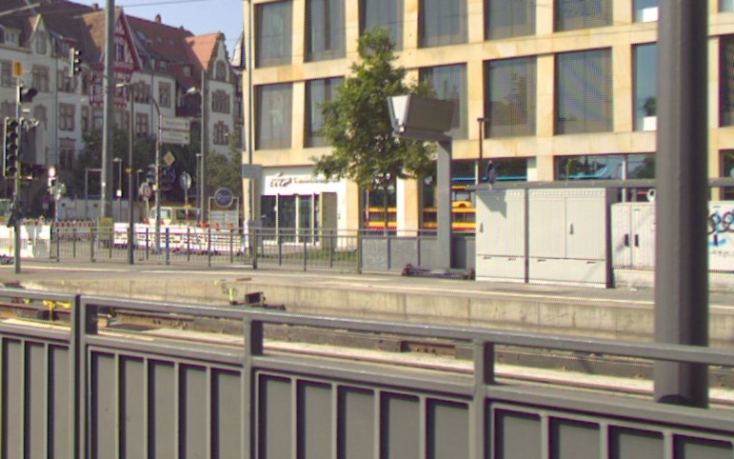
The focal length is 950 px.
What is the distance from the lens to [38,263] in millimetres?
26298

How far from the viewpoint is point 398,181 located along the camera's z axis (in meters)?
33.1

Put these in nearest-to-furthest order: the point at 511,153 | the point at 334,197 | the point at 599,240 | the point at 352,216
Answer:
the point at 599,240
the point at 334,197
the point at 511,153
the point at 352,216

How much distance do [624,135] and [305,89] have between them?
544 inches

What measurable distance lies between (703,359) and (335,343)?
164 inches

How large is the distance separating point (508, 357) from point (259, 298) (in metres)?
5.40

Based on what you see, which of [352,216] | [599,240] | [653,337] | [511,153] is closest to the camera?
[653,337]

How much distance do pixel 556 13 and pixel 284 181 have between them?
44.5ft

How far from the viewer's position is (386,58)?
32.8m

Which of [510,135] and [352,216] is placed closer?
[510,135]

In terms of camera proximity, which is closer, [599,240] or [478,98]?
[599,240]

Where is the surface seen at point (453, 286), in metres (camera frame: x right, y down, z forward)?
(1.47, 0.97, 17.70)

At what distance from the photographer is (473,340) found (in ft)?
42.5

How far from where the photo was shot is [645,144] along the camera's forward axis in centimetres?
3513

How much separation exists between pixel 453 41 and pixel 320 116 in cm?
883

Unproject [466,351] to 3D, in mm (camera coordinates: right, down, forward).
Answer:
(1089, 1363, 11489)

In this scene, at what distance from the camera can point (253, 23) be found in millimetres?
43834

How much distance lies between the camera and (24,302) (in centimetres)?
1753

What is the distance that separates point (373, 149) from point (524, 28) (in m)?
9.00

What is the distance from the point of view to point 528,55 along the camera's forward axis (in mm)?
37130

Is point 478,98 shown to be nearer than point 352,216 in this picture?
Yes

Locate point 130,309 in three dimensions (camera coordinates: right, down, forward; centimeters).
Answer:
(-446, 149, 1759)

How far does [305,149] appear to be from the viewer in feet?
140
